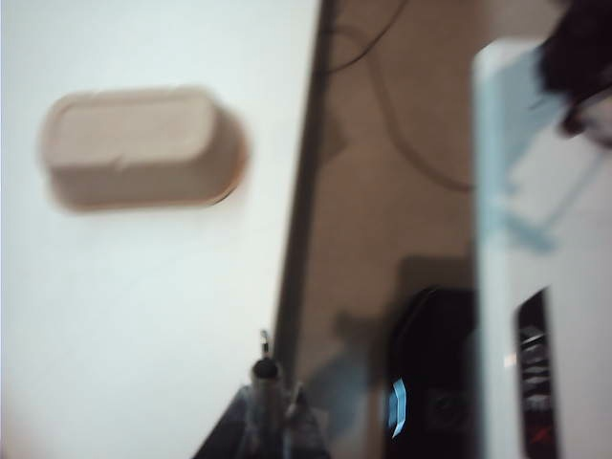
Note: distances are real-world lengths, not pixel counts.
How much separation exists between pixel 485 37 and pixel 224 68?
1277mm

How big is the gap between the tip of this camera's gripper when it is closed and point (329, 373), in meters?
1.063

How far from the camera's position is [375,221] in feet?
4.105

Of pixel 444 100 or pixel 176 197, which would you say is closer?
pixel 176 197

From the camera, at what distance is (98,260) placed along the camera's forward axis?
0.389 m

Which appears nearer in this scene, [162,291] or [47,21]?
[162,291]

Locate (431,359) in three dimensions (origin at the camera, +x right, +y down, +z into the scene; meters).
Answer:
(0.274, 0.300, 1.016)

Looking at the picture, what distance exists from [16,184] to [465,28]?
147.0cm

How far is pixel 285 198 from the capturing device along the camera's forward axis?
408 mm

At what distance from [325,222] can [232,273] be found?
0.887 meters

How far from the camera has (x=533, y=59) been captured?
17.15 inches

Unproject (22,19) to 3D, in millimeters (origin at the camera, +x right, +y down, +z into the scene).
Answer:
(-345, -250, 510)

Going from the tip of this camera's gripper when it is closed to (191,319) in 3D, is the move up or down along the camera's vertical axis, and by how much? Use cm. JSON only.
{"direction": "down", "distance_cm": 3.7}

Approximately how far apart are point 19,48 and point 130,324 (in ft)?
1.185

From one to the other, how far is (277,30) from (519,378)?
1.380 ft

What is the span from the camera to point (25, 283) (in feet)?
1.253

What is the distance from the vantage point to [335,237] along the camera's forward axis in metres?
1.241

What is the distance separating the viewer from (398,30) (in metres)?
1.494

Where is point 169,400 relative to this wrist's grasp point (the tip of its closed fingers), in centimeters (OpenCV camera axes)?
(-10.4, 9.5, 24.6)

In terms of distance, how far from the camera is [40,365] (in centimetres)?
35.4

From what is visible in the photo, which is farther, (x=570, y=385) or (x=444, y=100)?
(x=444, y=100)

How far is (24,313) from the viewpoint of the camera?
0.372 metres

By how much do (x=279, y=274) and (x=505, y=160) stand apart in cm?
22.9

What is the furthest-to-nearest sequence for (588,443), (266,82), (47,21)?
(47,21), (266,82), (588,443)

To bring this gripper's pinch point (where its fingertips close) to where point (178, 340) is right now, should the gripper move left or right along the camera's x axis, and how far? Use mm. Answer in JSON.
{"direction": "left", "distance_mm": 103}

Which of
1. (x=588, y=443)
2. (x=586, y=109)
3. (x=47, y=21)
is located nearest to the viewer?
(x=588, y=443)

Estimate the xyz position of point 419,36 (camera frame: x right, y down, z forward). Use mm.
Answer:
(356, -657, 1478)
